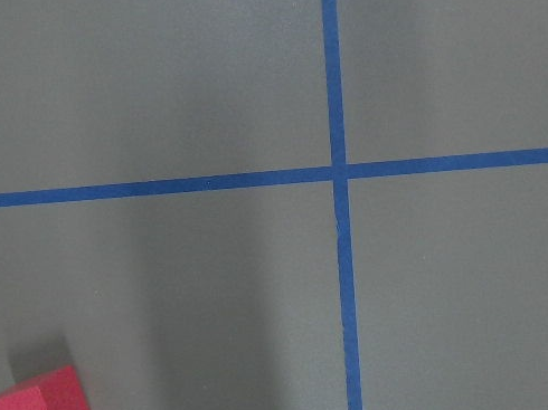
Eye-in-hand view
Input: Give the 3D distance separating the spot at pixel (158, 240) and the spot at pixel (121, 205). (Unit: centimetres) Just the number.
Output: 3.8
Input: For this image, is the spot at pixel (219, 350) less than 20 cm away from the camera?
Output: no
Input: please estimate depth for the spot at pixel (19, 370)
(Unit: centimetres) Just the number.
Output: 38.0
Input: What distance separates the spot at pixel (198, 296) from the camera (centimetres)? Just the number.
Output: 37.0
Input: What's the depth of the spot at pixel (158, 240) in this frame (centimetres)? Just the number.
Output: 37.2
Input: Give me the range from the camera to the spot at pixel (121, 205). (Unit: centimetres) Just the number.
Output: 37.4
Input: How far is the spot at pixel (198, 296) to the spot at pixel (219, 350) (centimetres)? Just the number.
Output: 4.2
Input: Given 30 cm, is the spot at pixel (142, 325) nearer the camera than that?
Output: no
